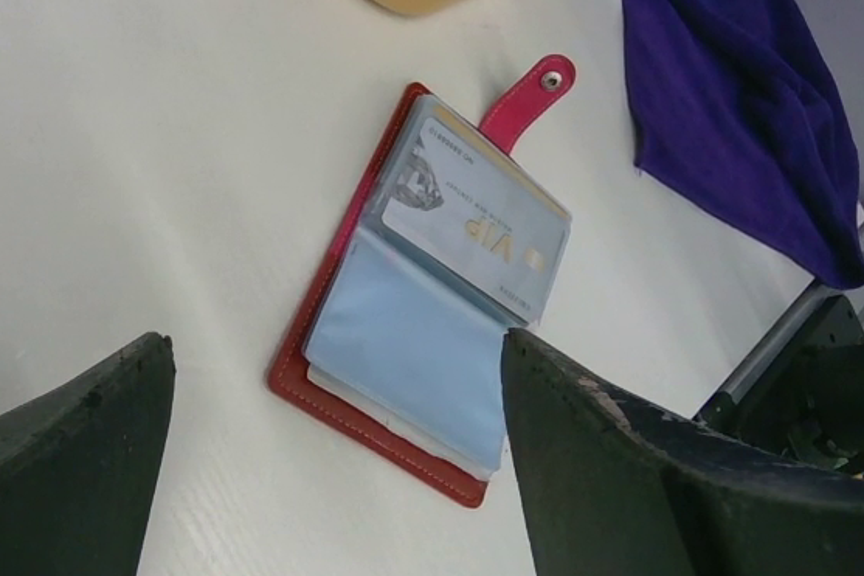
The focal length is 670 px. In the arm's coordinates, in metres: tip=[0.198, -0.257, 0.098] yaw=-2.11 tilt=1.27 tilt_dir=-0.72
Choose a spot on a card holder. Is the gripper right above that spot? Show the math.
Card holder: at (432, 463)
Going straight down, the gripper lands at: (200, 397)
Offset right in the picture ~ 0.092 m
Offset up in the picture ~ -0.019 m
Picture right, in the arm's axes = (cos(yaw), sin(yaw)) = (cos(-2.11), sin(-2.11)) = (-0.513, -0.858)
Picture up, in the arm's axes = (-sin(yaw), cos(yaw)) = (0.858, -0.513)
Move = offset right * picture right + offset up * picture up = 0.092 * (-0.513, -0.858) + (-0.019) * (0.858, -0.513) = (-0.063, -0.069) m
Goal = tip + move = (0.198, -0.257) + (-0.063, -0.069) = (0.135, -0.326) m
Distance to move = sqrt((-0.063)**2 + (-0.069)**2) = 0.093 m
Lined up (within 0.02 m)? 0.093 >= 0.02, so no
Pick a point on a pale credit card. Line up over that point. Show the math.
Pale credit card: at (463, 202)
Going straight down, the gripper lands at: (200, 397)
Offset right in the picture ~ 0.101 m
Offset up in the picture ~ 0.085 m
Picture right, in the arm's axes = (cos(yaw), sin(yaw)) = (cos(-2.11), sin(-2.11)) = (-0.513, -0.858)
Picture up, in the arm's axes = (-sin(yaw), cos(yaw)) = (0.858, -0.513)
Move = offset right * picture right + offset up * picture up = 0.101 * (-0.513, -0.858) + 0.085 * (0.858, -0.513) = (0.021, -0.130) m
Goal = tip + move = (0.198, -0.257) + (0.021, -0.130) = (0.219, -0.387) m
Distance to move = sqrt(0.021**2 + (-0.130)**2) = 0.132 m
Lined up already (within 0.02 m)? 0.132 >= 0.02, so no
